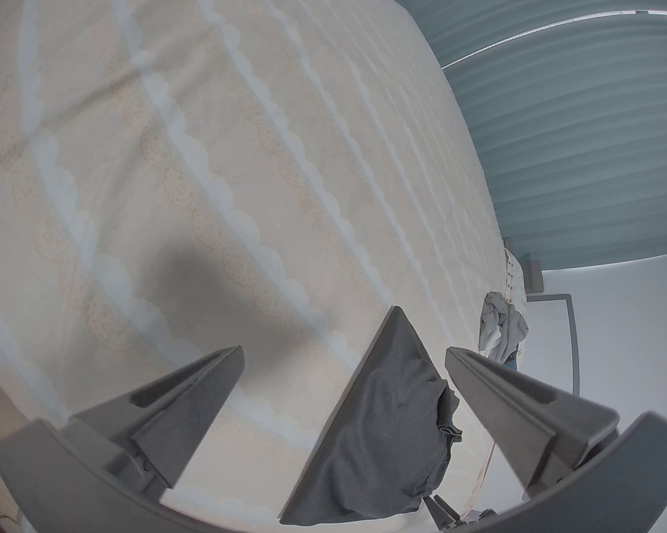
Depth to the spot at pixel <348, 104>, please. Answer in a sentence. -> The range from the camera to the spot at pixel <348, 104> is 21.1 centimeters.
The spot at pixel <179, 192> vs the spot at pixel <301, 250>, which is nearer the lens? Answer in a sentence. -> Weighing the spot at pixel <179, 192> against the spot at pixel <301, 250> for camera distance, the nearer is the spot at pixel <179, 192>.
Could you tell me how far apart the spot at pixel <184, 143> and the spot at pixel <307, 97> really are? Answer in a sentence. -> The Euclidean distance from the spot at pixel <184, 143> to the spot at pixel <307, 97> measures 12.5 centimeters.
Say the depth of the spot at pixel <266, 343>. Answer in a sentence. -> Measured from the camera, the spot at pixel <266, 343> is 13.7 centimeters away.
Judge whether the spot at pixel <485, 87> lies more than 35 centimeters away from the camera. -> Yes.
